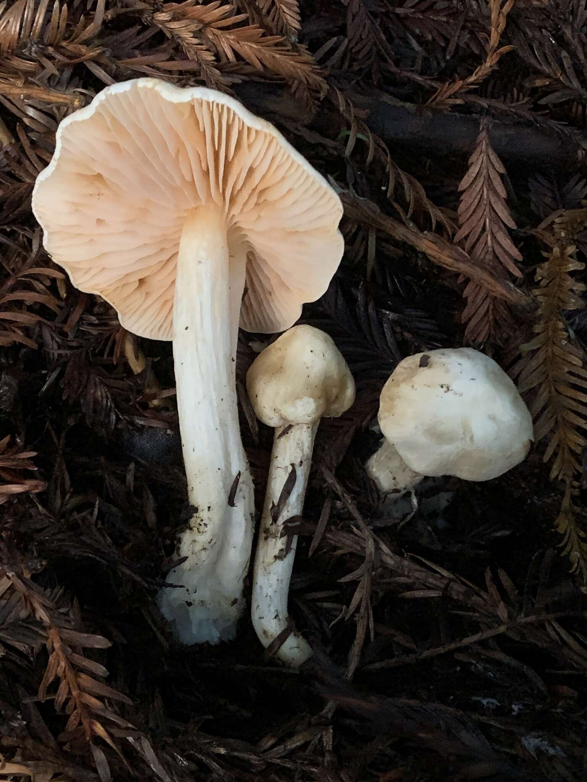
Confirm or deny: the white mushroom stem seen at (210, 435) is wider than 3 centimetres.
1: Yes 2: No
2
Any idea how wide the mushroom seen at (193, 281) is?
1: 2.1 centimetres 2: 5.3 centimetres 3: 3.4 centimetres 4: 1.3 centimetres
2
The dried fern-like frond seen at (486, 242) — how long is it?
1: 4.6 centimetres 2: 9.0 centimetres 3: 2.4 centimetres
1
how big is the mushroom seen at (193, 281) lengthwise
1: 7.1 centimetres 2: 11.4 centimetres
2
